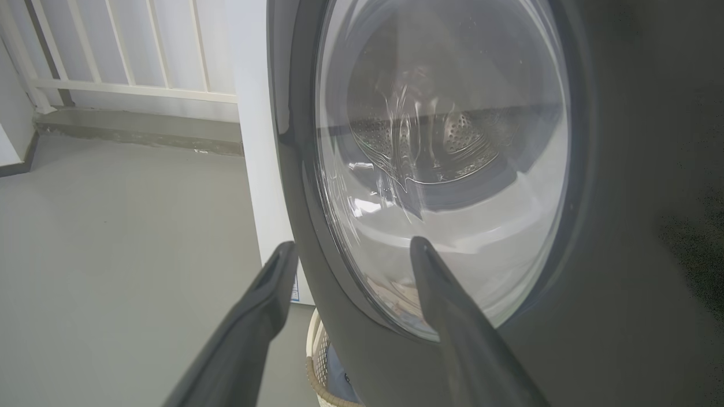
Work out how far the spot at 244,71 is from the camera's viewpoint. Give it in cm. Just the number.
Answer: 36.3
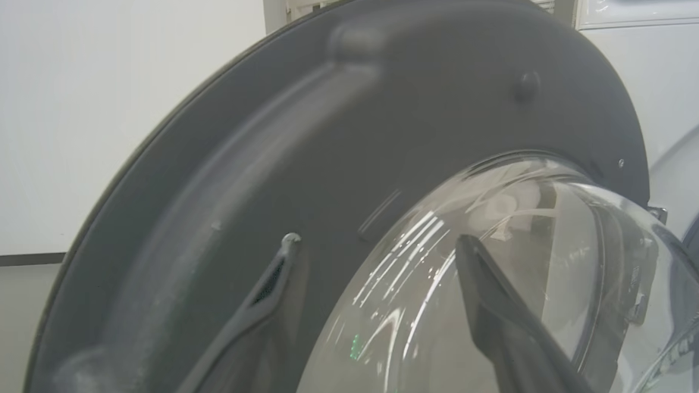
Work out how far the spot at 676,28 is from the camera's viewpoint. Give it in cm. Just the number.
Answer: 28.1
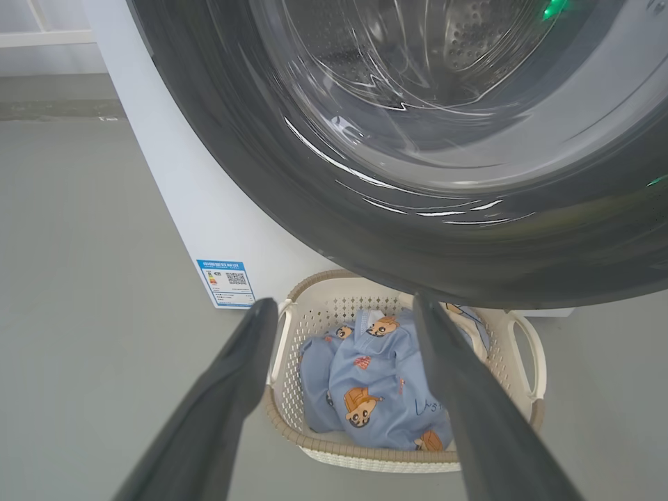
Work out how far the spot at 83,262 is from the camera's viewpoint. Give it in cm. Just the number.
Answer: 67.0
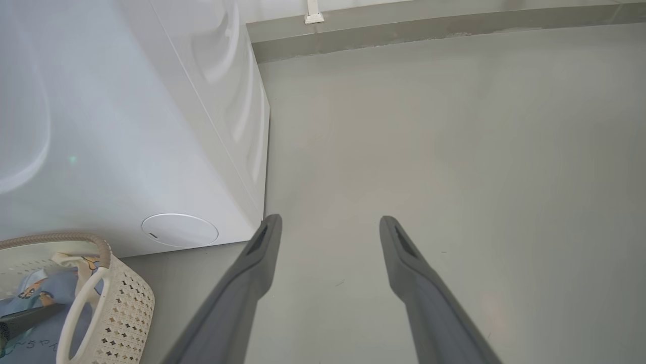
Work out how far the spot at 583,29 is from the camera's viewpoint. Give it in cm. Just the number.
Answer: 80.8
